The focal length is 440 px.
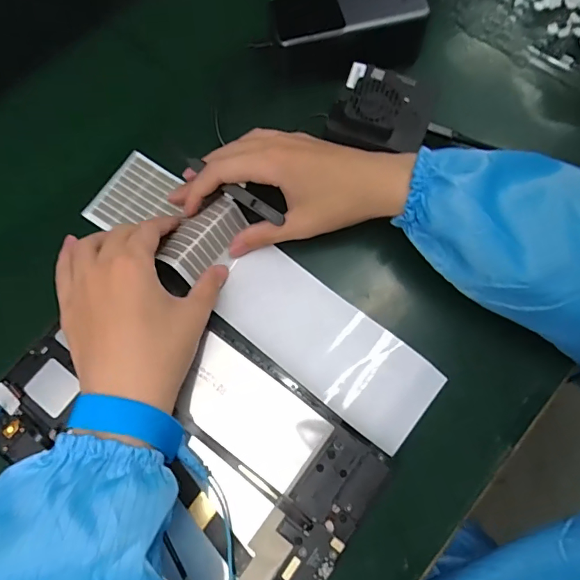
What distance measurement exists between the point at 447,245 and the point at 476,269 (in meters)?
0.025

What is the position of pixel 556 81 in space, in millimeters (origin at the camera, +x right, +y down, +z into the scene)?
(237, -186, 394)

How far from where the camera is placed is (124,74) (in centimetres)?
42.6

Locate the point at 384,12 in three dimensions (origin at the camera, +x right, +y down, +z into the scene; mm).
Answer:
(78, -229, 365)

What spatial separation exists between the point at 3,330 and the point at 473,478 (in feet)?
1.205

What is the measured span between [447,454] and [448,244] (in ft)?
0.464

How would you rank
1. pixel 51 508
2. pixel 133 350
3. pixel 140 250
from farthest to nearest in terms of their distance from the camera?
1. pixel 140 250
2. pixel 133 350
3. pixel 51 508

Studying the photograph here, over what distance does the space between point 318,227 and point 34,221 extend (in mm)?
246

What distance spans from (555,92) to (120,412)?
44.1cm

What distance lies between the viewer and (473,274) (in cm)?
29.4

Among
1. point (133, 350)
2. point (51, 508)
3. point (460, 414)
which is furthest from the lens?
point (460, 414)

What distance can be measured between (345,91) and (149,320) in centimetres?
23.8

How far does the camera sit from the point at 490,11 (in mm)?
411

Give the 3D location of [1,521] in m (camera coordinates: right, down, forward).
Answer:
(-0.144, 0.115, 0.220)

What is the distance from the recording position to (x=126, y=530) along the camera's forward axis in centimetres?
20.4

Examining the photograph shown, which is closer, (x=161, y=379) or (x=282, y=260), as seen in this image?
(x=161, y=379)

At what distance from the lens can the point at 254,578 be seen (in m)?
0.259

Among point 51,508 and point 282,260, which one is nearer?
point 51,508

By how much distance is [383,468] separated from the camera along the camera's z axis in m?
0.275

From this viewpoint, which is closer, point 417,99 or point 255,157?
point 255,157

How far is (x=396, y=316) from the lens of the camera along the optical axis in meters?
0.330

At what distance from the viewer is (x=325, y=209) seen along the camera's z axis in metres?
0.310

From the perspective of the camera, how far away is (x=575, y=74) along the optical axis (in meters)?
0.389
